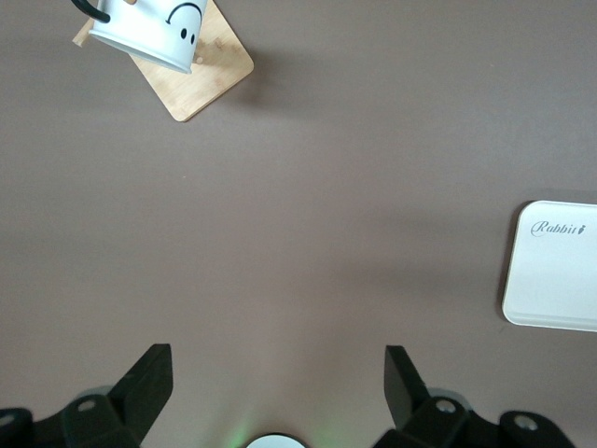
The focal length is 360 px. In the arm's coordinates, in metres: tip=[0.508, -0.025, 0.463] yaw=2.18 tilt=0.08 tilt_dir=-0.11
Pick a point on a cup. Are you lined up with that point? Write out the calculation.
Cup: pixel (154, 30)
Spot straight below the gripper: (309, 224)
Gap right in the picture ≈ -0.128 m
Gap up in the picture ≈ 0.217 m
Picture right, in the arm's axes = (cos(yaw), sin(yaw)) = (cos(2.18), sin(2.18)) = (-0.572, 0.820)
Picture up, in the arm's axes = (-sin(yaw), cos(yaw)) = (-0.820, -0.572)
Move = gap right · picture right + gap up · picture up = -0.128 · (-0.572, 0.820) + 0.217 · (-0.820, -0.572) = (-0.105, -0.229) m
New position = tip + move = (0.508, -0.025) + (-0.105, -0.229) = (0.403, -0.254) m
Distance to move = √((-0.105)² + (-0.229)²) = 0.252 m
Lined up (within 0.02 m)? 0.252 ≥ 0.02, so no
